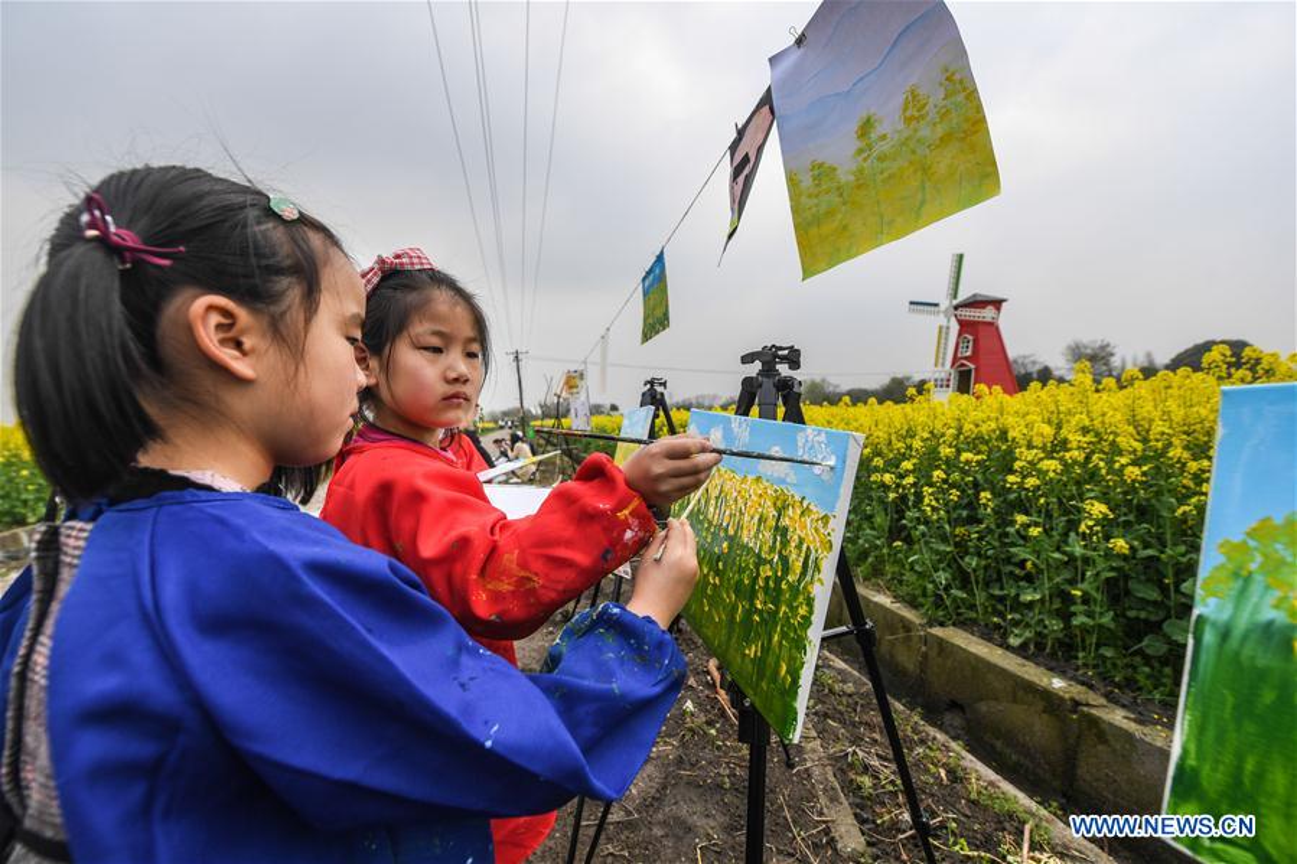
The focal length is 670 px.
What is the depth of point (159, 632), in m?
0.318
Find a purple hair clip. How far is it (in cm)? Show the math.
Location: (120, 237)
Endpoints: (82, 212), (169, 266)
Size in pixels = sqrt((169 - 82)^2 + (266 - 212)^2) = 102 px
Physical size ≈ 5.4 cm
Distance = focal length * physical size / size in pixels = 670 * 5.4 / 102 = 35.5 cm
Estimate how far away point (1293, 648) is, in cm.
44.1
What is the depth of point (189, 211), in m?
0.380
